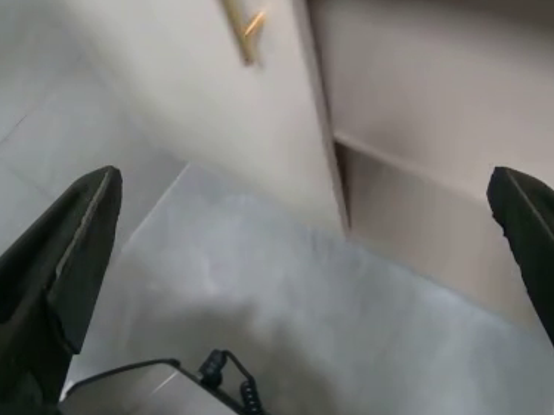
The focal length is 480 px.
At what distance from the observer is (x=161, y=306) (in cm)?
97.1

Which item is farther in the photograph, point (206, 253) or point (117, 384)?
point (206, 253)

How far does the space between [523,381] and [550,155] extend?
1.516 ft

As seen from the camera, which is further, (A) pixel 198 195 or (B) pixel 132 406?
(A) pixel 198 195

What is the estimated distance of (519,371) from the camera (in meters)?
0.81

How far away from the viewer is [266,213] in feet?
3.33

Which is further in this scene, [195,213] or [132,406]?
[195,213]

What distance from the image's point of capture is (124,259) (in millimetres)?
1036

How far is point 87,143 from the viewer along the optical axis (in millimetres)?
833

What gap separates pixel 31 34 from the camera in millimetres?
667

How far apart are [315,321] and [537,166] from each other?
511 mm

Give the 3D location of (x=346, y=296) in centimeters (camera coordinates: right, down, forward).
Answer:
(13.0, 16.6, 91.5)

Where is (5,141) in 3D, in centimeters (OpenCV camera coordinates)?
(-40.9, -10.0, 71.5)

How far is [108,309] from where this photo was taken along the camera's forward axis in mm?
992

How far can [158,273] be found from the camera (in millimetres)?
1005

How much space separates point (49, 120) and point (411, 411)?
2.472ft

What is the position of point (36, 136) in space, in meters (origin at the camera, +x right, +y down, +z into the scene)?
(-0.381, -0.113, 0.752)

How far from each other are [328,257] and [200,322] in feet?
0.92

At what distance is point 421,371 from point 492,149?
0.46 metres

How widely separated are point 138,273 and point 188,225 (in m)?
0.14

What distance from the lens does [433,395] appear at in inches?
31.99
